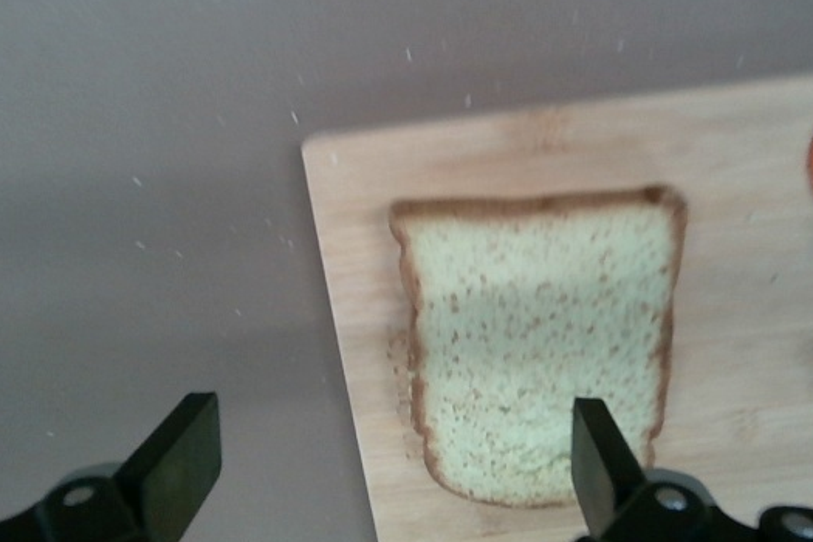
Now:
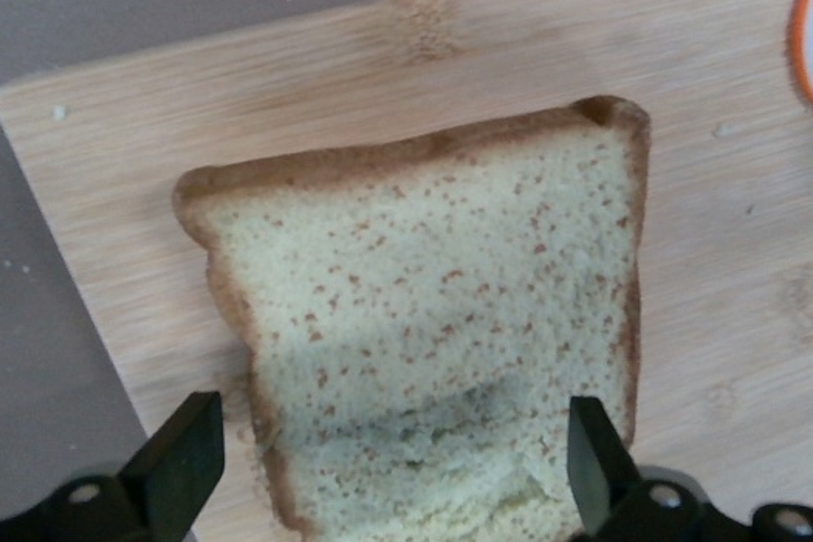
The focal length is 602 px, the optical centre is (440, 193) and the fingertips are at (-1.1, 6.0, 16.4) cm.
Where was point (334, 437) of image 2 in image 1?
[455, 377]
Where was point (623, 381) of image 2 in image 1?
[656, 382]
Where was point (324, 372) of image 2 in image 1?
[456, 333]
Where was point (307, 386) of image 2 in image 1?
[444, 340]
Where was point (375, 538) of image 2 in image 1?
[471, 454]
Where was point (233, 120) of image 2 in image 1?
[425, 173]
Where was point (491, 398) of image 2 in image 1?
[560, 374]
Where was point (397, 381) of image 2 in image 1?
[500, 349]
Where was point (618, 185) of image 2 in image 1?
[662, 244]
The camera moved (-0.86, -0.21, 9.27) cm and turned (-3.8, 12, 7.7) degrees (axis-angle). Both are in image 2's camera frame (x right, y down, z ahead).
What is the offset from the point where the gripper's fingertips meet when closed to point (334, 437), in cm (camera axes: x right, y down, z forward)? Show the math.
Match in image 1: (455, 377)
Lens distortion: small
Corrected for the turn = (455, 377) rotated by (3.8, -12, -7.7) degrees = (351, 341)
Parallax in y = 341 - 437 = -96 px
Pixels from centre = 341 - 193 = 148 px
Depth = (focal length · move down - pixels from centre · move ahead) / parallax = (602 · (-0.21) - 148 · 9.27) / (-96) = (-126.42 - 1371.96) / (-96) = -1498.38 / (-96) = 15.6 cm
Right of the camera = (x - centre x) · depth / focal length = (334 - 440) · 15.6 / 602 = -2.7 cm
Down from the camera = (y - centre y) · depth / focal length = (437 - 193) · 15.6 / 602 = 6.3 cm
From the fingertips = (right, down, depth) - fingertips = (-2.7, 6.3, 15.6) - (-1.1, 6.0, 16.4) = (-1.6, 0.3, -0.8) cm
Between the fingers? yes
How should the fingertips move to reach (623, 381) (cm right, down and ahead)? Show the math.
Match in image 1: (656, 382)
Lens distortion: small
Corrected for the turn = (656, 382) rotated by (3.8, -12, -7.7) degrees = (539, 310)
Parallax in x = 539 - 623 = -84 px
Pixels from centre = 539 - 440 = 99 px
Depth = (focal length · move right - pixels from centre · move ahead) / parallax = (602 · (-0.86) - 99 · 9.27) / (-84) = (-517.72 - 917.73) / (-84) = -1435.45 / (-84) = 17.1 cm
Right of the camera = (x - centre x) · depth / focal length = (623 - 440) · 17.1 / 602 = 5.2 cm
Down from the camera = (y - centre y) · depth / focal length = (381 - 193) · 17.1 / 602 = 5.3 cm
From the fingertips = (right, down, depth) - fingertips = (5.2, 5.3, 17.1) - (-1.1, 6.0, 16.4) = (6.3, -0.7, 0.7) cm
Between the fingers? no
